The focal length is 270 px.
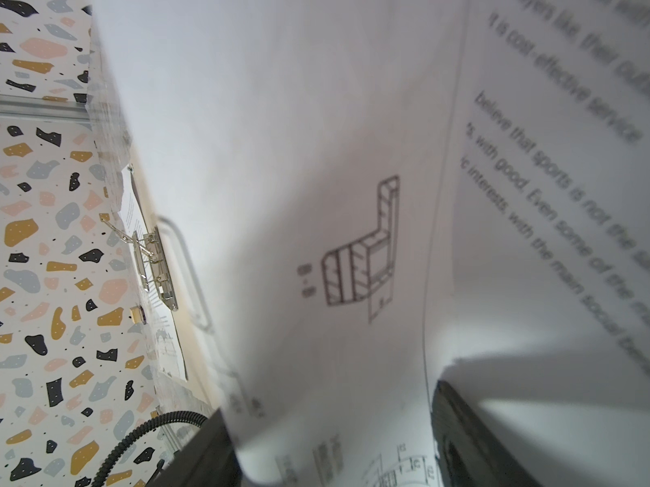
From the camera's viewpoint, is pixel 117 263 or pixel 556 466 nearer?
pixel 556 466

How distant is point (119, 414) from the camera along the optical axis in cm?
72.7

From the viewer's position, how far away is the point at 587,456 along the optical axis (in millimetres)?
63

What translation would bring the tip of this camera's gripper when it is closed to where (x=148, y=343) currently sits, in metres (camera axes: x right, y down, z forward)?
(-0.389, 0.156, 0.534)

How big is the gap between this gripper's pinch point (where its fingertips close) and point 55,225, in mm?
863

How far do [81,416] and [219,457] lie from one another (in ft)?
2.901

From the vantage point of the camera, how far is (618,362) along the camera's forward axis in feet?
0.182

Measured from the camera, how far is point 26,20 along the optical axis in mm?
459

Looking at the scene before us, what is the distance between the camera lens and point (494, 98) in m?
0.064

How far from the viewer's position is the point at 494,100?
0.209 feet

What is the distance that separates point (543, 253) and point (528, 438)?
4.9cm

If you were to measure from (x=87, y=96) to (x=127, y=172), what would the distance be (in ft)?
1.124

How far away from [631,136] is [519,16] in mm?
34

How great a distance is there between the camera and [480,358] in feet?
0.255

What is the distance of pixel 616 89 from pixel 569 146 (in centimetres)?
1.1

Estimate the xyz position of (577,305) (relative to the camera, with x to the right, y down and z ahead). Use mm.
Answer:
(58, 13, 59)

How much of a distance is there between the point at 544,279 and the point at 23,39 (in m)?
0.774

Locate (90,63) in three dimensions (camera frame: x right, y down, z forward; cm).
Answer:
(-42.4, -30.8, 52.6)

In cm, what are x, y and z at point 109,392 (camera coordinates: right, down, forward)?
(-53.0, 34.4, 71.7)

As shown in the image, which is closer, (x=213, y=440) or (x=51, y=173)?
(x=213, y=440)

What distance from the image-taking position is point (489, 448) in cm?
6.3

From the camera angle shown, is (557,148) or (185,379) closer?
(557,148)

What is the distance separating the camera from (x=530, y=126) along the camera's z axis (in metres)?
0.060

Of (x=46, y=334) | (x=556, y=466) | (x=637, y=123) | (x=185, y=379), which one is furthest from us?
(x=46, y=334)

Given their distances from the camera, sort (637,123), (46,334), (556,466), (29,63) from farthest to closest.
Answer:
(46,334), (29,63), (556,466), (637,123)

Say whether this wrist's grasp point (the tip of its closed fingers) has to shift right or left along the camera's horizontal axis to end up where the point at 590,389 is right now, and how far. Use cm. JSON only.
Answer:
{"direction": "right", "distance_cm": 5.6}

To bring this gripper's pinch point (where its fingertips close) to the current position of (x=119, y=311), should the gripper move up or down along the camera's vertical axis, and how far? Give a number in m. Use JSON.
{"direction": "down", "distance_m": 0.112}
